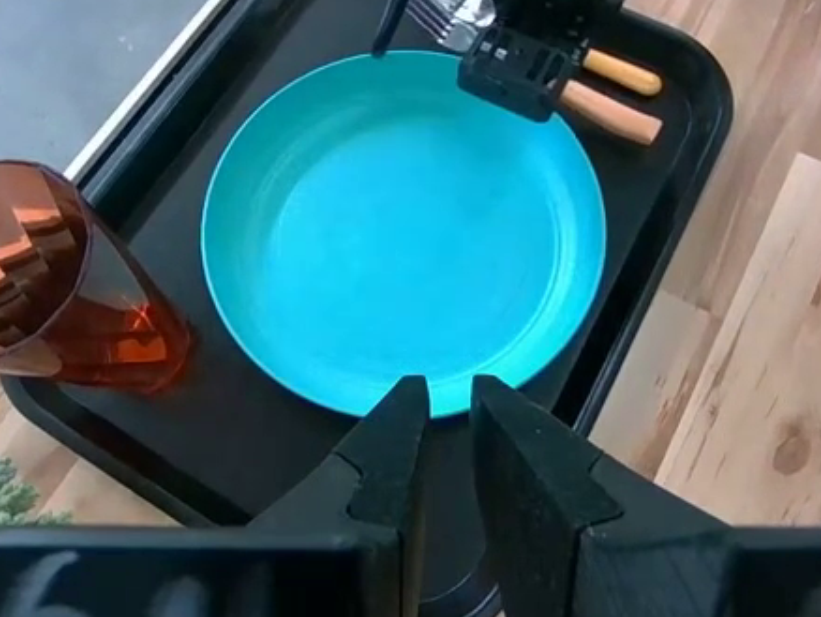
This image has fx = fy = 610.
### What two moves in the plane perpendicular to the gripper's axis would put the TCP in line with the black rectangular tray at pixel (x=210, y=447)? Answer in inches.
Move 5.0 inches to the left and 6.1 inches down to align with the black rectangular tray.

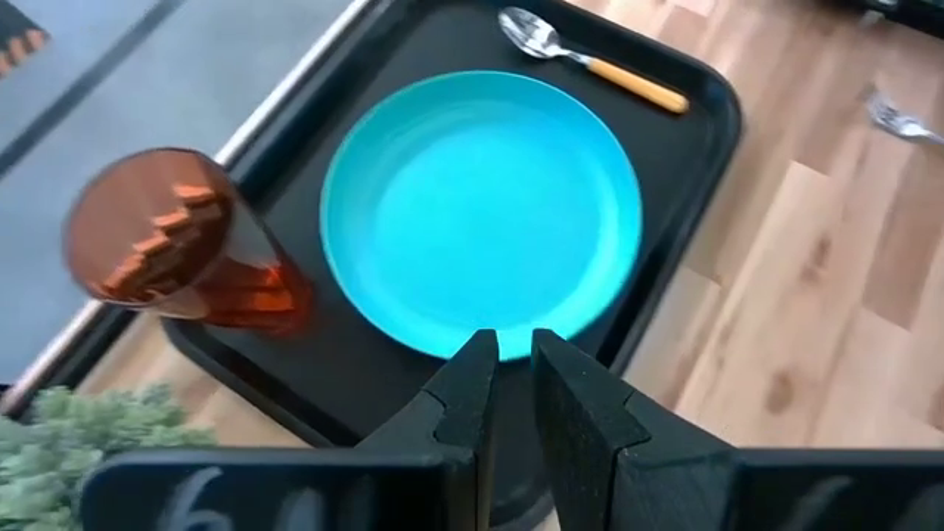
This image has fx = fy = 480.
### What two moves in the plane perpendicular to the gripper's axis would put the TCP in line with the spoon at pixel (x=528, y=31)? Answer in inches.
Move 1.6 inches to the right and 4.5 inches up to align with the spoon at pixel (x=528, y=31).

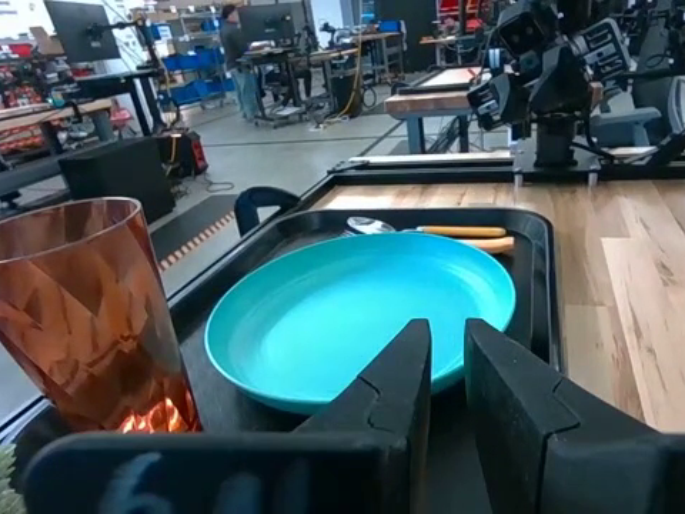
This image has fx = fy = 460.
### What two moves in the plane perpendicular to the gripper's axis would put the TCP in line with the black rectangular tray at pixel (x=230, y=411)? Answer in inches.
Move 5.4 inches to the left and 6.1 inches down to align with the black rectangular tray at pixel (x=230, y=411).

